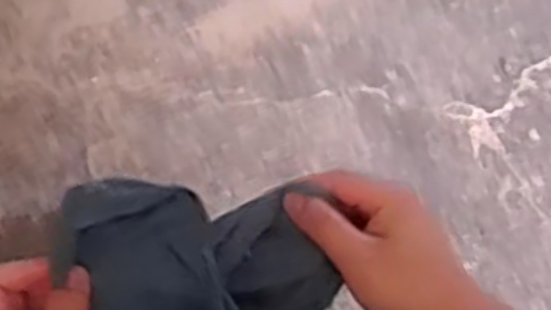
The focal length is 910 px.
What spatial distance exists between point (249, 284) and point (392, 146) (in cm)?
136.3

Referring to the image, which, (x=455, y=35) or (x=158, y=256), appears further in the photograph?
(x=455, y=35)

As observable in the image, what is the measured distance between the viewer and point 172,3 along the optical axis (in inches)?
81.16

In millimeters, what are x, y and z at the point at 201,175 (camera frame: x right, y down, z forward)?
(-151, 43, 1900)

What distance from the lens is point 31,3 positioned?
207.5 centimetres

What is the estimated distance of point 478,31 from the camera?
203.5cm

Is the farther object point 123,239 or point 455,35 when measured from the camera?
point 455,35

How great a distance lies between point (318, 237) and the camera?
55.9 centimetres

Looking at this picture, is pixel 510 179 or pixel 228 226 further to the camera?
pixel 510 179

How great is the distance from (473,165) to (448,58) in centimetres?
26.3

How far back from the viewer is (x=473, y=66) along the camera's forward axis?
2.000 meters

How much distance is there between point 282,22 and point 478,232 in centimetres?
64.5

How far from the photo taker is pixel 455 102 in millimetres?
1961

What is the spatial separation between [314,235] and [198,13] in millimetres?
1560

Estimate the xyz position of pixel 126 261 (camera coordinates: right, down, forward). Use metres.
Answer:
(-0.087, 0.062, 0.534)

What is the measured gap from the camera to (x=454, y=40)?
6.633ft

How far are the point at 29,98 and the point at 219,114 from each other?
15.86 inches

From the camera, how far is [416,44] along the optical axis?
2.013m

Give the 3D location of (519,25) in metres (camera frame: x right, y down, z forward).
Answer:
(0.555, -0.295, 2.042)

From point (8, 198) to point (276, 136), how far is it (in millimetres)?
561

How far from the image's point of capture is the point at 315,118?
1.957 meters
